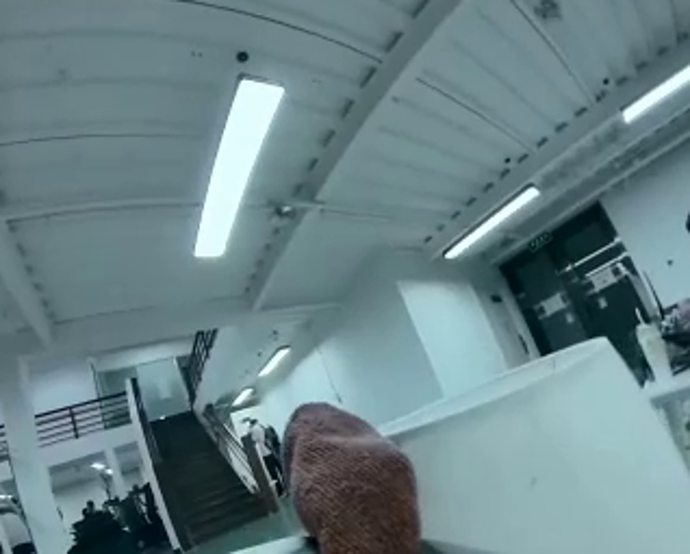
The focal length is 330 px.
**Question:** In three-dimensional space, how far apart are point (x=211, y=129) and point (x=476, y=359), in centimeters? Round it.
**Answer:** 336

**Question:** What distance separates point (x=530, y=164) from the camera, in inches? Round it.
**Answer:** 120

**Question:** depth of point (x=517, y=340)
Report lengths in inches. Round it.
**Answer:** 169

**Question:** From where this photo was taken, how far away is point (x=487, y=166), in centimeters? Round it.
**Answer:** 306

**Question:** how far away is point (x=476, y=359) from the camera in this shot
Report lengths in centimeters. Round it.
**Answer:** 357

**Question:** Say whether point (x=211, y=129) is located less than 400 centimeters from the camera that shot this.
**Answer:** Yes

